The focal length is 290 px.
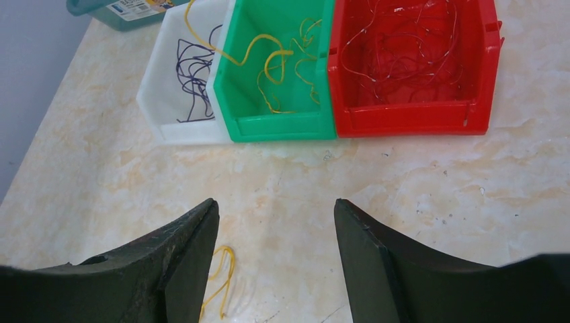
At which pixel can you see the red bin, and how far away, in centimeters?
[417, 120], 24.1 centimeters

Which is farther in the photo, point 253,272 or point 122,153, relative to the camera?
point 122,153

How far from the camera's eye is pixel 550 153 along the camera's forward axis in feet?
0.737

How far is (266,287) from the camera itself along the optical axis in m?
0.286

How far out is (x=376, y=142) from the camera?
0.287 meters

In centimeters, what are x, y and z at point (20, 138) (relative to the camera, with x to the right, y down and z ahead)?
(-57.1, -5.3, 61.9)

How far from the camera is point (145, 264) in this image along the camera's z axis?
7.1 cm

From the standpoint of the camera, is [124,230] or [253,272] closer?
[253,272]

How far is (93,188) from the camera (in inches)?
18.06

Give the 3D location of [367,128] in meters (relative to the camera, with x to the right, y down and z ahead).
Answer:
(0.073, -0.032, 0.260)

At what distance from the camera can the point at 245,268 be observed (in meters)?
0.302

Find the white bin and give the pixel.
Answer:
(156,101)

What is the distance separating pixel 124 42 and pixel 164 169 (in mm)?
347

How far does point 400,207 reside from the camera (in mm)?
258

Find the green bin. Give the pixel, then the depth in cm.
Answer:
(282, 126), 29.4 cm

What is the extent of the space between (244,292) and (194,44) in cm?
33.4

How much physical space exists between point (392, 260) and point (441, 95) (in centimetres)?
24.8

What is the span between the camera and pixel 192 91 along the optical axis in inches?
15.96

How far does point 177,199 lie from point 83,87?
15.74 inches

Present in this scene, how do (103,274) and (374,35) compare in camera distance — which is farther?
(374,35)
